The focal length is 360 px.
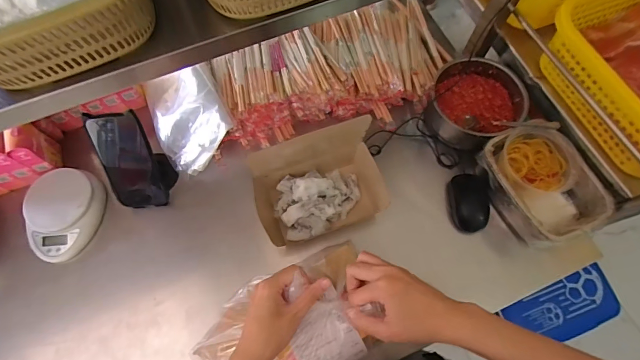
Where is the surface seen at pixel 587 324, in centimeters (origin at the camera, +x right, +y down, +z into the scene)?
(78.1, 42.2, 104.4)

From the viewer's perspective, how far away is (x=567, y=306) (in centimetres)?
103.6

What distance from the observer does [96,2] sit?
0.942 feet

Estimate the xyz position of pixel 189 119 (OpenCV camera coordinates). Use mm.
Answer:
(-220, -101, 600)

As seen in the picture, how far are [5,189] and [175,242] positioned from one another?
1.018ft

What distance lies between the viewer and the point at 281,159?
1.906 feet

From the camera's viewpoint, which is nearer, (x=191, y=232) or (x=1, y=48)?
(x=1, y=48)

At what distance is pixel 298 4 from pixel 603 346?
60.95 inches

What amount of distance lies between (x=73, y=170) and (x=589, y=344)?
5.338 feet

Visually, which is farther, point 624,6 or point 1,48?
point 624,6

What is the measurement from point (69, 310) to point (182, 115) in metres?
0.35

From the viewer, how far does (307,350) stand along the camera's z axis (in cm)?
42.0

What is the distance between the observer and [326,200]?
0.58 metres

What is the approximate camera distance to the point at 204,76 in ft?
1.99

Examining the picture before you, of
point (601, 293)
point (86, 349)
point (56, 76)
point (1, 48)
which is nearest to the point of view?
point (1, 48)

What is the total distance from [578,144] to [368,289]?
0.44 meters

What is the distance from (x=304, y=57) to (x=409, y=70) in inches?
7.98

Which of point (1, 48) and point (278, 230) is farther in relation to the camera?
point (278, 230)

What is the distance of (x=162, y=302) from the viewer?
0.56 metres

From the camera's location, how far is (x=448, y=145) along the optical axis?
2.102 feet

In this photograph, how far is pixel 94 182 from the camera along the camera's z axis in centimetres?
59.6

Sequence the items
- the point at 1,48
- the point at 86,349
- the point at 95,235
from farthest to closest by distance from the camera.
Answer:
the point at 95,235 > the point at 86,349 > the point at 1,48

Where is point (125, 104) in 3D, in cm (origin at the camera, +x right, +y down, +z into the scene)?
(-35.3, -13.7, 64.8)
